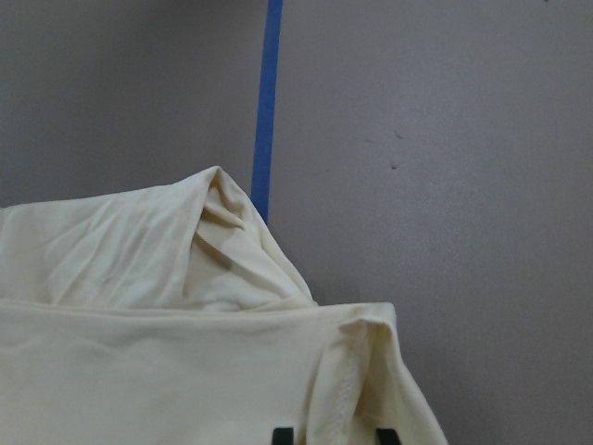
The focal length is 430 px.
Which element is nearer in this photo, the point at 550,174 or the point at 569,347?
the point at 569,347

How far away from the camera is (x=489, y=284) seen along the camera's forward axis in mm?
215

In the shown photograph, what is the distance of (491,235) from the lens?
225 millimetres

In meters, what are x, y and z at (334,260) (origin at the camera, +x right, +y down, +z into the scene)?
(0.019, 0.020, 0.219)

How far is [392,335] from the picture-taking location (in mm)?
176

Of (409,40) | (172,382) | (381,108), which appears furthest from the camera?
(409,40)

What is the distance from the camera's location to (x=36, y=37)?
0.914 feet

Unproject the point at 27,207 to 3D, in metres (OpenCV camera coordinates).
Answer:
(-0.139, -0.007, 0.220)

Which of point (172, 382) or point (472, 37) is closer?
point (172, 382)

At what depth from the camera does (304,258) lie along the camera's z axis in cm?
22.0

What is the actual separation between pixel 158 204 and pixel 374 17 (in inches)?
7.47

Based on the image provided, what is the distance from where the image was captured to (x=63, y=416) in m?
0.178

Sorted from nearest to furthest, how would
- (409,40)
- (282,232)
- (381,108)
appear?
1. (282,232)
2. (381,108)
3. (409,40)

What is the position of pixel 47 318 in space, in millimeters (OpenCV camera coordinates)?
(-111, 43, 191)

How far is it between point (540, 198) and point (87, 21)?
0.991ft

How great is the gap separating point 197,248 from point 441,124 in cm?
15.7

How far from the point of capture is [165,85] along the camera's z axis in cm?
26.4

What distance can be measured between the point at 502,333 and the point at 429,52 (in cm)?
17.7

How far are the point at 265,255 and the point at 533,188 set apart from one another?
15.3 cm

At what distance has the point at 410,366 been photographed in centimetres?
19.9

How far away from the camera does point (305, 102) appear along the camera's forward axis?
25.9 centimetres

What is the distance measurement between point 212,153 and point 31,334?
0.125m
